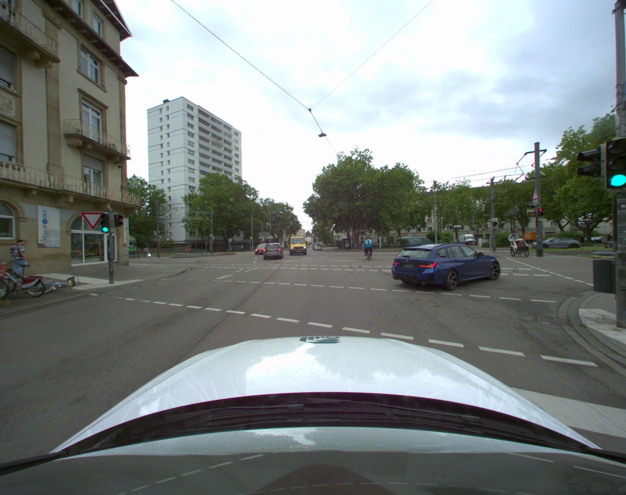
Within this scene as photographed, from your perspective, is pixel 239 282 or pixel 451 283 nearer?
pixel 451 283

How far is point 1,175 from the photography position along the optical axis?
1154 centimetres

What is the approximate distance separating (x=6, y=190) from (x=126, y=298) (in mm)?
10673

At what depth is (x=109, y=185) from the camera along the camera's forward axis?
1804 centimetres

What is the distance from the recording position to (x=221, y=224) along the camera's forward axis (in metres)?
62.9

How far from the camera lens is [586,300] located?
6.04 metres

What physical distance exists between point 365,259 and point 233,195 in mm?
54393

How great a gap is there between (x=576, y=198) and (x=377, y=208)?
35.5 meters

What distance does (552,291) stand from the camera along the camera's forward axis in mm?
7294

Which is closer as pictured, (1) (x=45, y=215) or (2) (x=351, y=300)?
(2) (x=351, y=300)

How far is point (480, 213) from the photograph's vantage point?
61907mm

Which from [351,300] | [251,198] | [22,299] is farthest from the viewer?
[251,198]

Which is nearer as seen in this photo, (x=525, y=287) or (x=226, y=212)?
(x=525, y=287)

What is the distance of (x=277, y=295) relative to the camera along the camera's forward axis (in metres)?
7.42

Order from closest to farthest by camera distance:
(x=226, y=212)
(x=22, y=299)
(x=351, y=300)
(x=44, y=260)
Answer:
1. (x=351, y=300)
2. (x=22, y=299)
3. (x=44, y=260)
4. (x=226, y=212)

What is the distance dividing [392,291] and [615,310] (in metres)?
4.68

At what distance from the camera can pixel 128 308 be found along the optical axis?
6.46 meters

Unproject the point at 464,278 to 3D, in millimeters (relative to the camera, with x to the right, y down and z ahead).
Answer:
(4981, 1011, 7985)

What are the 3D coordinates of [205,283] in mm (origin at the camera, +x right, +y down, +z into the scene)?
(-4504, 1480, 10338)

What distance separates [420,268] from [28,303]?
11.6 m

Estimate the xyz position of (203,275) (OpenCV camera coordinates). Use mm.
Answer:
(-6148, 1518, 13831)

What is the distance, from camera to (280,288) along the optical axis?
848 cm

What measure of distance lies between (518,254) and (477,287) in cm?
1447
